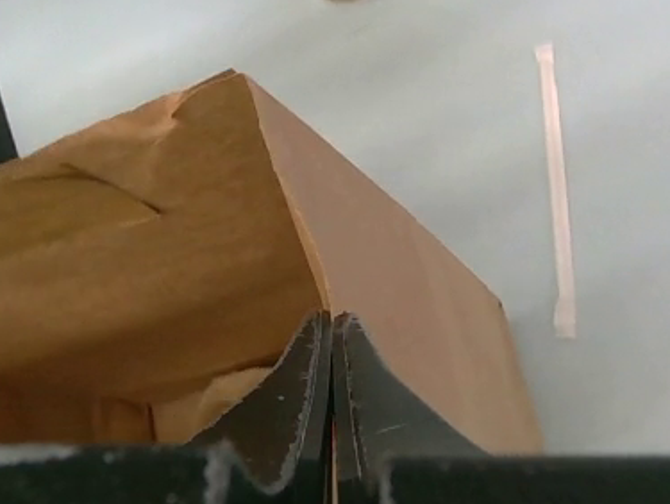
Which is nearer in depth, the spot at (x=567, y=335) or the spot at (x=560, y=11)?
[A] the spot at (x=560, y=11)
[B] the spot at (x=567, y=335)
B
So is the spot at (x=354, y=45) further from the camera than 100 cm, would you say?
[A] Yes
[B] No
B
Estimate how far from the lens the spot at (x=179, y=15) is.
[A] 64 cm
[B] 16 cm
[C] 26 cm
[D] 41 cm
A
does the spot at (x=445, y=11) sit further than 30 cm away from the lens
[A] No
[B] Yes
B
